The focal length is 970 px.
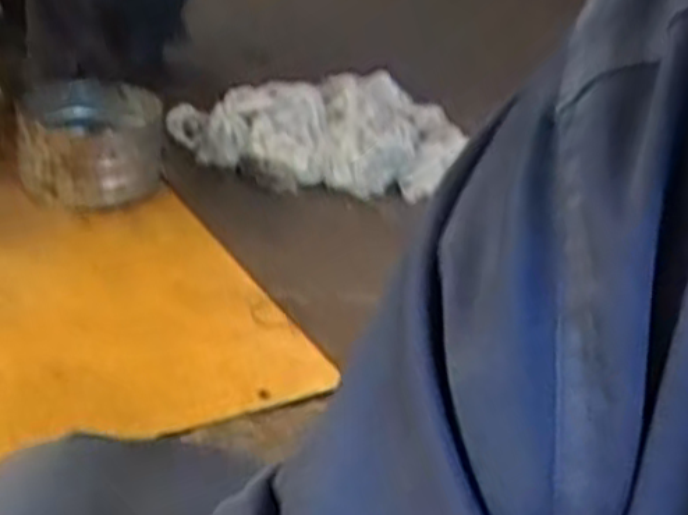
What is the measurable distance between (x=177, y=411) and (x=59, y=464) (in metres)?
0.778

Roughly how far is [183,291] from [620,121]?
1.304m

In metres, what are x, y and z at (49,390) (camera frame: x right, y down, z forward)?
(-0.375, 0.169, 1.230)

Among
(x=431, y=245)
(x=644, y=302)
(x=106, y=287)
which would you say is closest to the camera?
(x=644, y=302)

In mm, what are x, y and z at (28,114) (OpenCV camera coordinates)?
(-560, -253, 1731)

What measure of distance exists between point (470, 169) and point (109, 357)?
1.153 m

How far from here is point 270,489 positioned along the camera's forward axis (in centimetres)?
29.0

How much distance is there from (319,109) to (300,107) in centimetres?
3.6

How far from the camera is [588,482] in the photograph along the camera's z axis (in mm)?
214

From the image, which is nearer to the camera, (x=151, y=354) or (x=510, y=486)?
(x=510, y=486)

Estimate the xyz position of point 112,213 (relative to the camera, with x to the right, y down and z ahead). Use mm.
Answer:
(-378, -71, 1586)

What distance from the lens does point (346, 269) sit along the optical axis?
5.102 feet

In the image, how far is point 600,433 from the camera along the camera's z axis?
21.3 cm

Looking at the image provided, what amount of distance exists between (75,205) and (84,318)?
0.233 metres

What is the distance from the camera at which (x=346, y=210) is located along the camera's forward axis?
164.2 centimetres

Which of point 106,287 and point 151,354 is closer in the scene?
point 151,354

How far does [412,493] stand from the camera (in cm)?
23.9

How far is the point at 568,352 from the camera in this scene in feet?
0.710

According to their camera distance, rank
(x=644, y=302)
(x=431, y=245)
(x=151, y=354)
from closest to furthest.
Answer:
(x=644, y=302) < (x=431, y=245) < (x=151, y=354)

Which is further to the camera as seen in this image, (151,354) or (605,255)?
(151,354)

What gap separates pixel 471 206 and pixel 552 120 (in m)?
0.032

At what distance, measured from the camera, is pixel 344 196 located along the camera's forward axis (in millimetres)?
1650

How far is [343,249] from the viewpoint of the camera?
1583 millimetres
